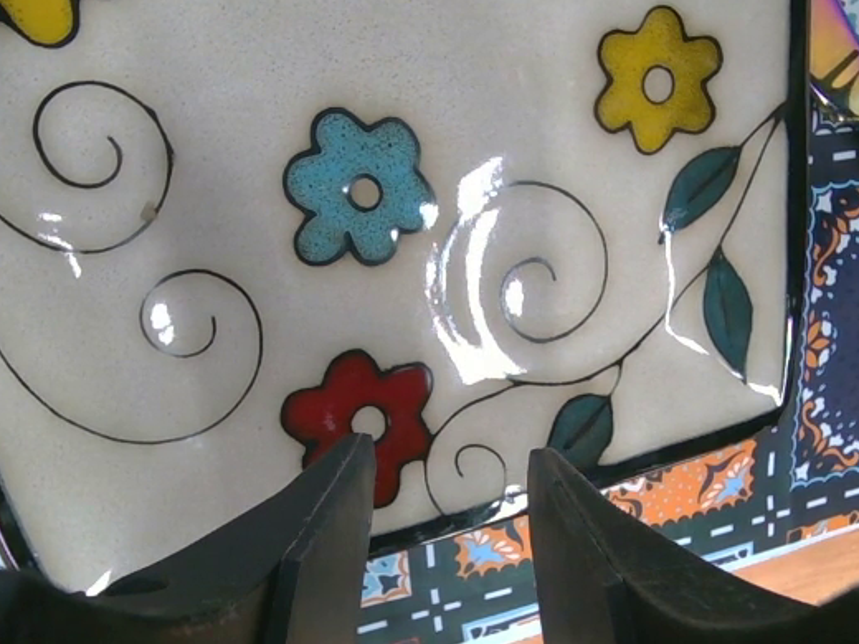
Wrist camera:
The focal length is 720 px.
Along the tool axis, the iridescent knife @ x=853, y=96 sits beyond the tool tip by 112 mm.
Distance from the claw tips to the plate @ x=304, y=207 is estimated at 66 mm.
The side offset from the fingertips to the iridescent knife @ x=853, y=96 works out to 116 mm to the right.
